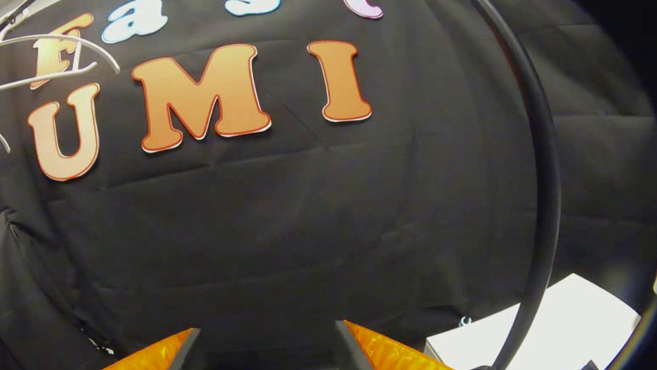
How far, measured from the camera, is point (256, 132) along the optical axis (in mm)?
766

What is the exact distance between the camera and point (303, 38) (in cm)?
78.0

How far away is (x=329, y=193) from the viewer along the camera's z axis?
84.2cm

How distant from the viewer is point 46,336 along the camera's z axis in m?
0.406

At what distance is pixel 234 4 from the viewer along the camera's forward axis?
72.4 cm

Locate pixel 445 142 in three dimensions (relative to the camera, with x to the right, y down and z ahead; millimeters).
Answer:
(438, -184, 947)

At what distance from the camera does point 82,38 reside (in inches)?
21.40

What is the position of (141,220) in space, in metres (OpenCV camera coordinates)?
(-0.554, 0.111, 0.679)

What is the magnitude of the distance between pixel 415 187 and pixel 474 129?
0.404 m

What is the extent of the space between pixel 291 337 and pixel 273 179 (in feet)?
2.173

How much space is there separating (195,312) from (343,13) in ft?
4.244

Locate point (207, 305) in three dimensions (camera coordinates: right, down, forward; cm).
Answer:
(-38.5, 45.1, 76.4)

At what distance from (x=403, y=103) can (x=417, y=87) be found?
0.104m

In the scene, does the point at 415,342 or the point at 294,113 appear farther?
the point at 415,342

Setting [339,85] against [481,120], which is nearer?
[339,85]

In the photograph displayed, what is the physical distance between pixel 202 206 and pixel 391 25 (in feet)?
3.262

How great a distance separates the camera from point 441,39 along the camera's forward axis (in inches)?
36.43

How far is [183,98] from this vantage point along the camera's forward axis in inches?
27.12

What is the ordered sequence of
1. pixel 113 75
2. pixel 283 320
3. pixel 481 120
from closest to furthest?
pixel 113 75, pixel 283 320, pixel 481 120

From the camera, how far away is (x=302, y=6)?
2.554 ft

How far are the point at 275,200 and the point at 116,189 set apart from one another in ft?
1.635

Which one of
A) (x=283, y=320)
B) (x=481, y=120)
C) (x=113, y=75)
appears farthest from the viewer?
(x=481, y=120)

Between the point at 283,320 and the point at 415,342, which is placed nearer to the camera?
the point at 283,320
